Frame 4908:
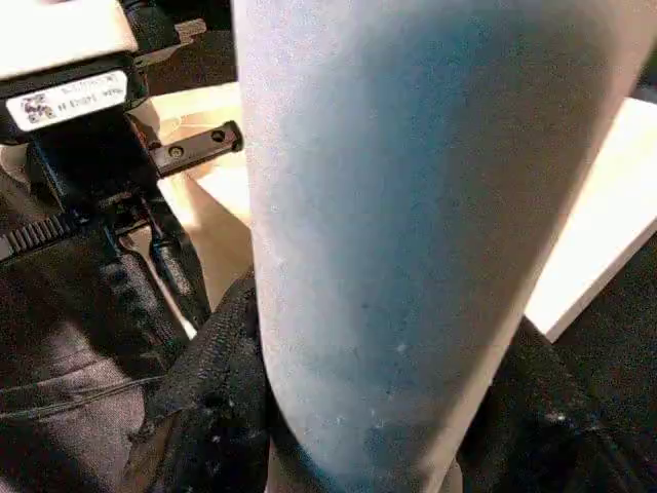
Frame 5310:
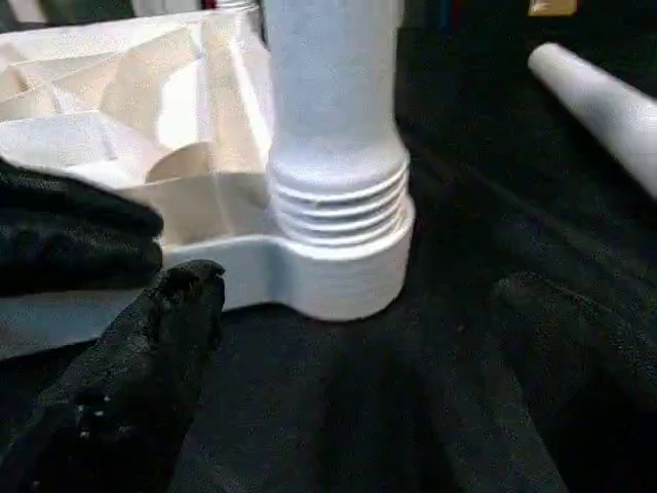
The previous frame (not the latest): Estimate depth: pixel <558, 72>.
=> ~3.7cm.
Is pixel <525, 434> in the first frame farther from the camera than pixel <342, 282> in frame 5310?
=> Nope.
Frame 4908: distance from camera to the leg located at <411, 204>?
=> ~4.4cm.
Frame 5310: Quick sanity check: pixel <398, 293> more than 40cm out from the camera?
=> Nope.
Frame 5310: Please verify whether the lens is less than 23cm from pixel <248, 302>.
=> Yep.
